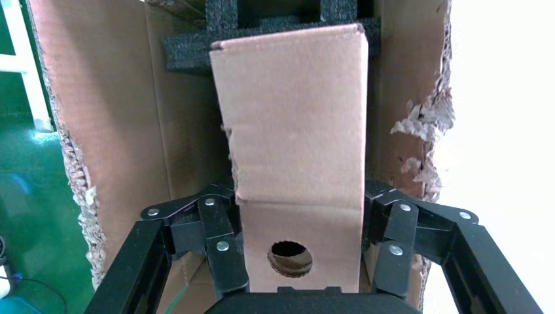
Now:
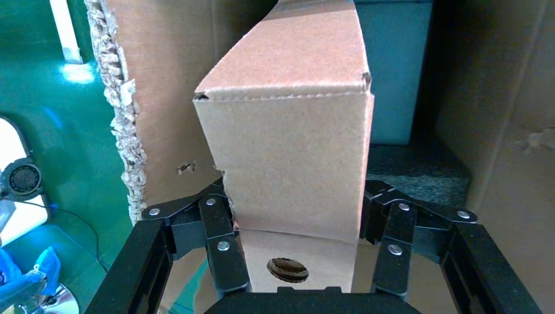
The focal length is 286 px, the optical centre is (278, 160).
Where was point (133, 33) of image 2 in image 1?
[92, 147]
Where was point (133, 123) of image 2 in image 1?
[93, 210]
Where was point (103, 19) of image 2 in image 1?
[70, 144]
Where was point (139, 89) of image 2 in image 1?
[97, 185]
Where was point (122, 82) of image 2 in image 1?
[84, 182]
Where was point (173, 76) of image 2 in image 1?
[125, 168]
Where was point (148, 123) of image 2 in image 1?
[105, 208]
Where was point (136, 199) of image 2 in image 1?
[96, 268]
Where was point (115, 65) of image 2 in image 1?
[78, 172]
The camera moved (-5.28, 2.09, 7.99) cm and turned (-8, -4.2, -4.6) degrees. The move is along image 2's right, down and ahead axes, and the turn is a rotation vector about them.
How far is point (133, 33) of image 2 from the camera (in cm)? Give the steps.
In image 1: (92, 147)
Lens distortion: small
Without the rotation = (92, 147) rotated by (8, 4.2, 4.6) degrees = (120, 94)
Parallax in y = 94 - 33 = 61 px
Pixels from centre = 94 - 160 = -66 px
Depth = (focal length * move down - pixels from centre * move ahead) / parallax = (286 * 2.09 - (-66) * 7.99) / 61 = (597.74 - (-527.34)) / 61 = 1125.08 / 61 = 18.4 cm
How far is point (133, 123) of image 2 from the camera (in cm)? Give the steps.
In image 1: (93, 210)
Lens distortion: small
Without the rotation = (93, 210) rotated by (8, 4.2, 4.6) degrees = (122, 155)
Parallax in y = 155 - 123 = 32 px
Pixels from centre = 155 - 160 = -5 px
Depth = (focal length * move down - pixels from centre * move ahead) / parallax = (286 * 2.09 - (-5) * 7.99) / 32 = (597.74 - (-39.95)) / 32 = 637.69 / 32 = 19.9 cm
